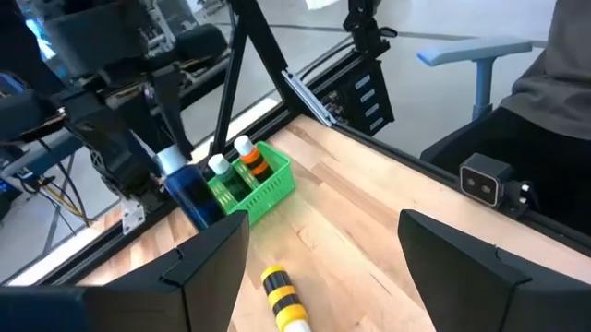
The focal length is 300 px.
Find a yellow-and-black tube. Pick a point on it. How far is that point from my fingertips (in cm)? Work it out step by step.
Where the fingertips would meet: pixel (325, 221), depth ≈ 11.0 cm
Yellow-and-black tube: pixel (290, 314), depth ≈ 31.8 cm
Forward = object depth − fingertip depth = 31.8 − 11.0 = 20.8 cm
Right of the fingertips ≈ -1.8 cm
Down from the fingertips ≈ 13.6 cm
Total distance = √(forward² + right² + down²) = √(20.8² + (-1.8)² + 13.6²) = 24.9 cm
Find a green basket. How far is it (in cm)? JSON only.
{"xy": [268, 194], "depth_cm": 46.8}
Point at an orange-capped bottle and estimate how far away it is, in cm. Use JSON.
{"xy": [253, 160], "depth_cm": 50.3}
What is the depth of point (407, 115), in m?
1.794
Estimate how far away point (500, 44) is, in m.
0.702
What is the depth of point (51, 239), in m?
2.691
